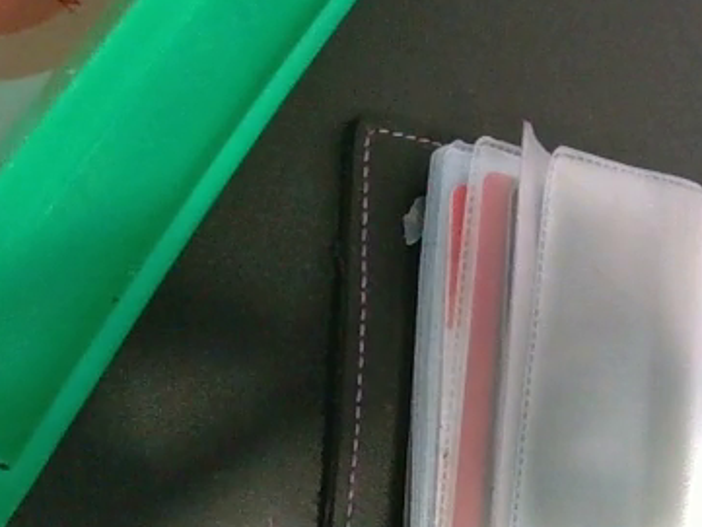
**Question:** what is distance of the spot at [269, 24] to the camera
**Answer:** roughly 10.2cm

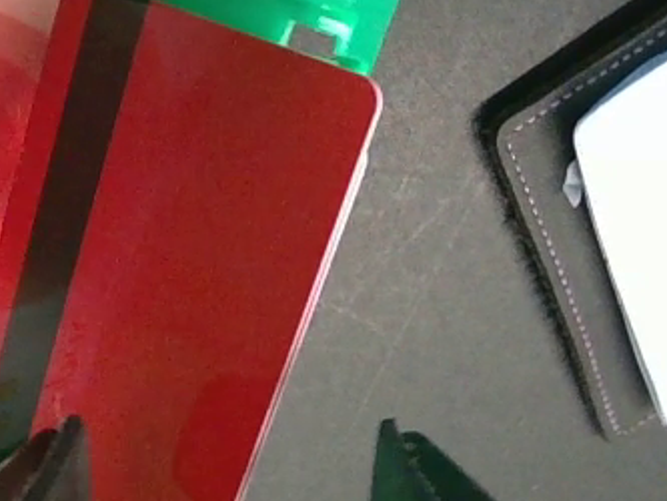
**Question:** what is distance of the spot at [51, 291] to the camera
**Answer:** roughly 10.4cm

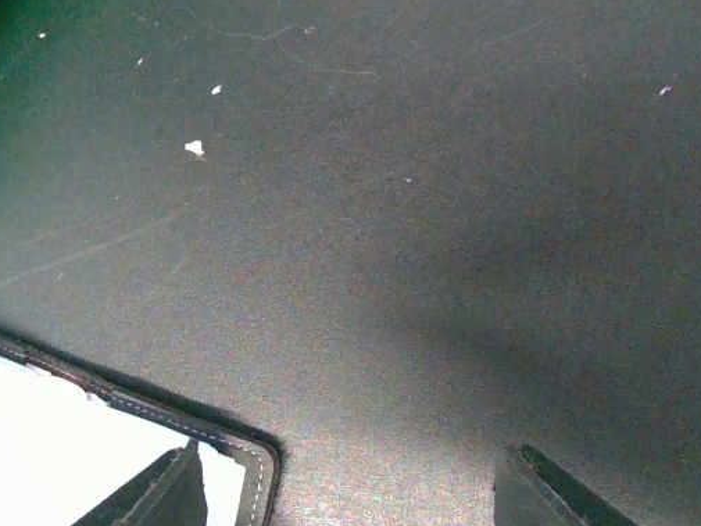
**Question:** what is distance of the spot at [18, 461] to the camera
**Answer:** roughly 17.1cm

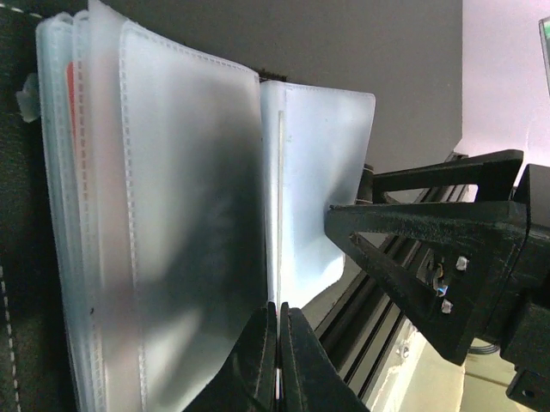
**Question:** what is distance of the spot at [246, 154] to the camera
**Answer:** roughly 10.3cm

